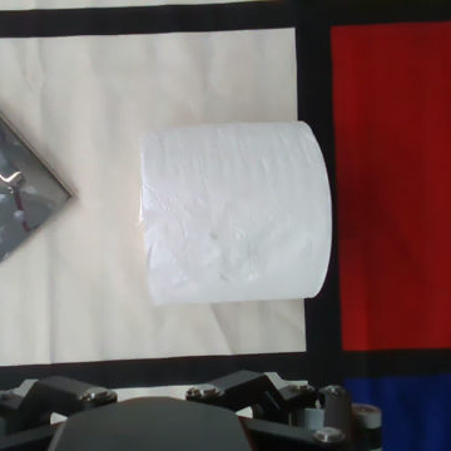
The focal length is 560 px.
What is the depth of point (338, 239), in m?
0.430
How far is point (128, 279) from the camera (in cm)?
42.8
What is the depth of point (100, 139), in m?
0.428
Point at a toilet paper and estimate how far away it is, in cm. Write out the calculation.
Location: (234, 188)
Edges: (142, 217), (329, 208)
Apparent span = √((329 - 142)² + (217 - 208)²) = 187 px
Real span ≈ 10.6 cm
Distance = focal length × real span / apparent span = 560 × 10.6 / 187 = 31.7 cm
